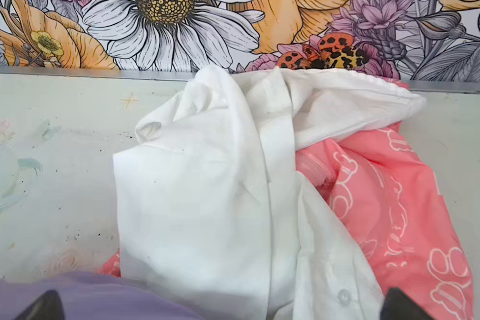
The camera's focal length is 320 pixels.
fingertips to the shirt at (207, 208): 181 millimetres.
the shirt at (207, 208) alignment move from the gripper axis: 9 millimetres to the left, 96 millimetres down.
